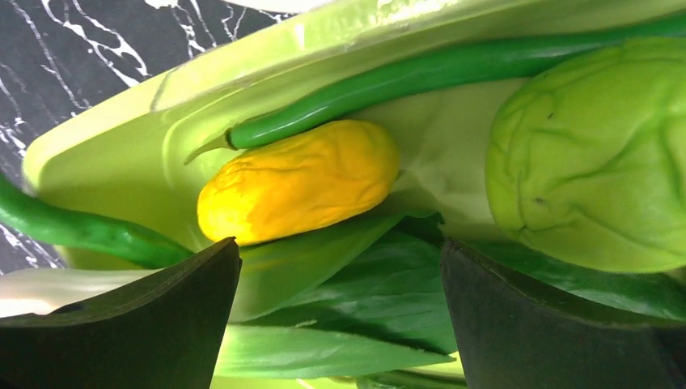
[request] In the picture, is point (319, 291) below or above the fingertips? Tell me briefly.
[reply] In the picture, point (319, 291) is below the fingertips.
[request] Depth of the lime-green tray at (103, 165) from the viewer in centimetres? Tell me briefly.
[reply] About 16.4 centimetres.
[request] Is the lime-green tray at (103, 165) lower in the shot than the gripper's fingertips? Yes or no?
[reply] No.
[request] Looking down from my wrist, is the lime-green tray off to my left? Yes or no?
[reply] Yes.
